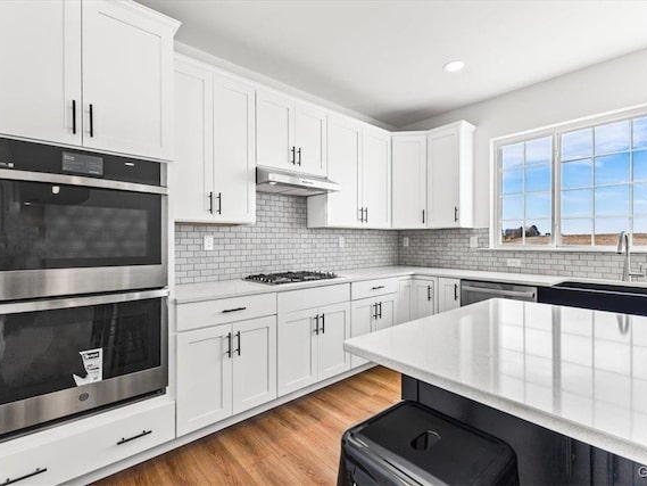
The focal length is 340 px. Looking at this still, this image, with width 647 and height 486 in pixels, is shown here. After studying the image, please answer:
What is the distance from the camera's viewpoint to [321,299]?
9.25 feet

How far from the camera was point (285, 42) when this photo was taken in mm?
2589

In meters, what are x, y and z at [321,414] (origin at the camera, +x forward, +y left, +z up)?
(2.52, 0.02, -1.27)

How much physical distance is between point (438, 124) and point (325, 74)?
5.68 ft

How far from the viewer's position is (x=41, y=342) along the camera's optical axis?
62.8 inches

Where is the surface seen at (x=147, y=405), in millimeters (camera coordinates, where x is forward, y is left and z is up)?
(1915, 1007, -928)

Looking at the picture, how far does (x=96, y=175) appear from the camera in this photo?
5.72 ft

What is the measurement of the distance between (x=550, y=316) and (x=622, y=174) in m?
2.35

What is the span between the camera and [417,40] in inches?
102

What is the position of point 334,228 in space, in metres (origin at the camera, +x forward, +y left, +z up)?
(3.60, -0.12, 0.16)

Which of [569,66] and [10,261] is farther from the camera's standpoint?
[569,66]

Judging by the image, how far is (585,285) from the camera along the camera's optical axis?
9.54ft

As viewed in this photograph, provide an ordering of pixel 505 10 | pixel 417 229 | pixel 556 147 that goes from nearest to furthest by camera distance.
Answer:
pixel 505 10 → pixel 556 147 → pixel 417 229

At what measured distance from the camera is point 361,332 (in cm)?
315

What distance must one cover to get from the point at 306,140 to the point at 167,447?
2523 mm

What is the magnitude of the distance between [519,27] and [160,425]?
3517 mm

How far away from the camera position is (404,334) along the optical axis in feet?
4.21

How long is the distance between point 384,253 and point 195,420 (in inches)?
118

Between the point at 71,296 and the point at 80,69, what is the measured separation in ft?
3.75

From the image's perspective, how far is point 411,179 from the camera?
3.96m

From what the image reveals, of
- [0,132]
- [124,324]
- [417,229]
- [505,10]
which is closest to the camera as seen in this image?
[0,132]

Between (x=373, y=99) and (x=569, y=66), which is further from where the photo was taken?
(x=373, y=99)

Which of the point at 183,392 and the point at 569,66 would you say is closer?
the point at 183,392
